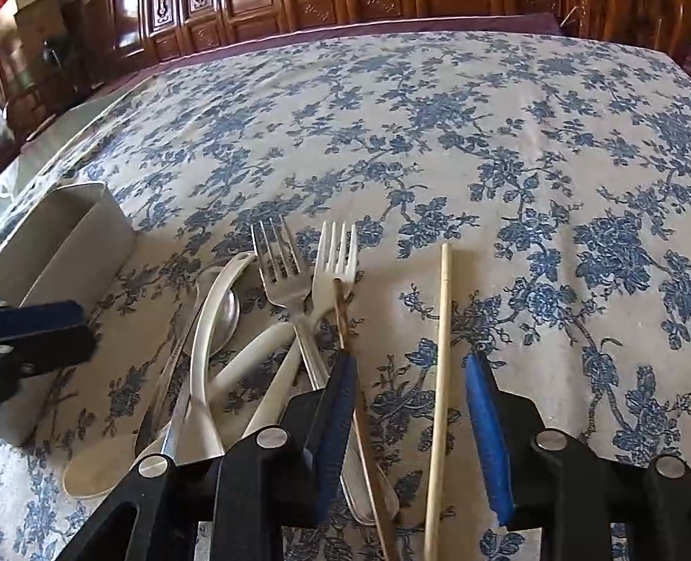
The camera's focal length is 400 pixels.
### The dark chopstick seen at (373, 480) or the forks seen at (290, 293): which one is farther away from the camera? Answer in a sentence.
The forks are further.

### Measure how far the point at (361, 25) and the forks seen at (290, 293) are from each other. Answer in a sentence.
It comes to 43.6 inches.

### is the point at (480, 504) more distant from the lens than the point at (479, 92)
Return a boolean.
False

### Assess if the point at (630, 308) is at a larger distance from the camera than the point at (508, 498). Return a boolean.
True

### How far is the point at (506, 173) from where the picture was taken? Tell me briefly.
About 10.2 inches.

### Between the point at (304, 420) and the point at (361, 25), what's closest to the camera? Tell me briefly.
Should be the point at (304, 420).

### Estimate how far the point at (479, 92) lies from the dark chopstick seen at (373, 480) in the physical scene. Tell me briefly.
Approximately 14.0 inches.

